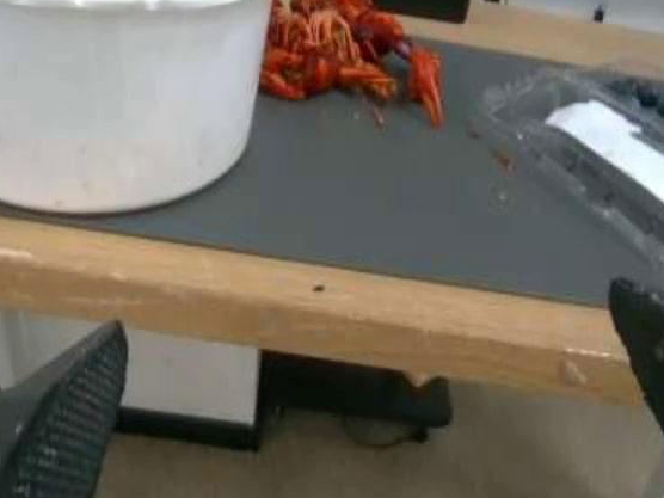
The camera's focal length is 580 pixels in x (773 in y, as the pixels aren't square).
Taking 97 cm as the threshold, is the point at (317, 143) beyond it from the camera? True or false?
false
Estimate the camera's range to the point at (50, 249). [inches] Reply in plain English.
Seen from the camera, the point at (50, 249) lies at a depth of 11.0 in.
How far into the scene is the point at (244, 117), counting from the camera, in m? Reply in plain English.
The point at (244, 117) lies at roughly 0.347 m from the camera.
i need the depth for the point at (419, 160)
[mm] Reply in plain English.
From the viewpoint of this photo, the point at (419, 160) is 408 mm away.
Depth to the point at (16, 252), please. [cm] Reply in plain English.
In this image, the depth of the point at (16, 252) is roughly 27.2 cm.
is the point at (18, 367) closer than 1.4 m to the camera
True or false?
true
